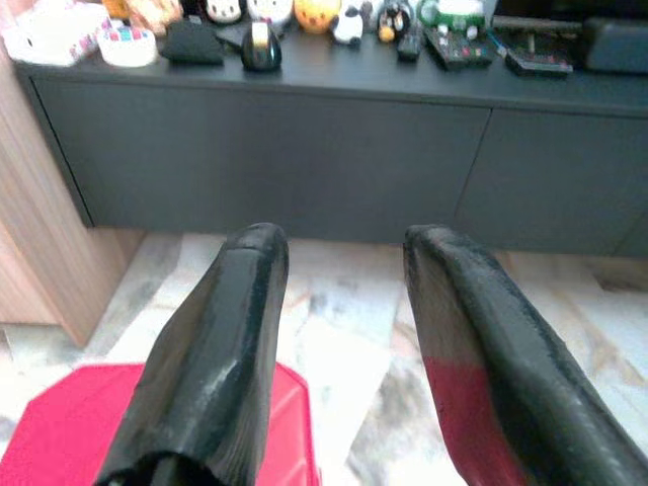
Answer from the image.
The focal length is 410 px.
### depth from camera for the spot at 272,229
The spot at 272,229 sits about 8.6cm away.

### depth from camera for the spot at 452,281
The spot at 452,281 sits about 6.9cm away.

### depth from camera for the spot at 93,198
The spot at 93,198 sits about 78.7cm away.

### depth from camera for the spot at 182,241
The spot at 182,241 sits about 122.6cm away.

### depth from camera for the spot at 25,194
The spot at 25,194 sits about 69.3cm away.

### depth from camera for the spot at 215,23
The spot at 215,23 sits about 83.4cm away.

